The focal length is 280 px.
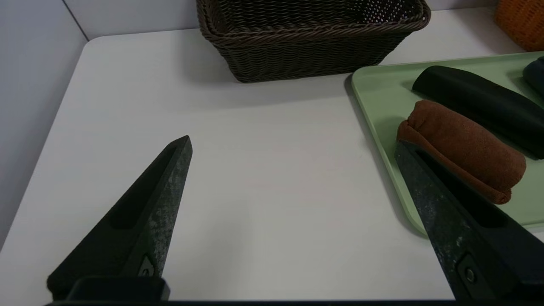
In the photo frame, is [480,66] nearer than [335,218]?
No

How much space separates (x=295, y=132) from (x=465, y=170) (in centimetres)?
19.1

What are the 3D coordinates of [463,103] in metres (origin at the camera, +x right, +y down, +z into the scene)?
(0.250, -0.067, 0.353)

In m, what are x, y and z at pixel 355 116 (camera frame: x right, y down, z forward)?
(0.115, -0.053, 0.376)

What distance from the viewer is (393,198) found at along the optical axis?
30.7cm

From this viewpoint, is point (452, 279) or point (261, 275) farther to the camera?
point (261, 275)

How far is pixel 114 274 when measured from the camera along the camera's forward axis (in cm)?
6.2

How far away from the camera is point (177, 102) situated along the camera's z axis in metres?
0.395

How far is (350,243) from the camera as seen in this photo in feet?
0.916

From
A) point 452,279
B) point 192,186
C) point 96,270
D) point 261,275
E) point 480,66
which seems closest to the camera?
point 96,270

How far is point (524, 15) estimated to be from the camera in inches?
17.60

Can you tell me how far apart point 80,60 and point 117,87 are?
107 millimetres

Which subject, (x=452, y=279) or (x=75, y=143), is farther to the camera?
(x=75, y=143)

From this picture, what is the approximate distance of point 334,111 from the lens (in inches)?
14.99

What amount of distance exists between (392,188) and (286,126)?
15.3 centimetres

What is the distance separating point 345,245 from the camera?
10.95 inches

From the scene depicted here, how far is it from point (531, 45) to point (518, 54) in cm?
4.1

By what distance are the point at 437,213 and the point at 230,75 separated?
38.4 centimetres

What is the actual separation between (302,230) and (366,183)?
0.095 metres

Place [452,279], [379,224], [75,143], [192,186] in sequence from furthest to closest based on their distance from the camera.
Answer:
[75,143]
[192,186]
[379,224]
[452,279]

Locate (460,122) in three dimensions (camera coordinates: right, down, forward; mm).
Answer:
(196, -34, 282)

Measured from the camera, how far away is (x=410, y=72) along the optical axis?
16.63 inches

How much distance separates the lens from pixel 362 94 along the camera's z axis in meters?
0.395
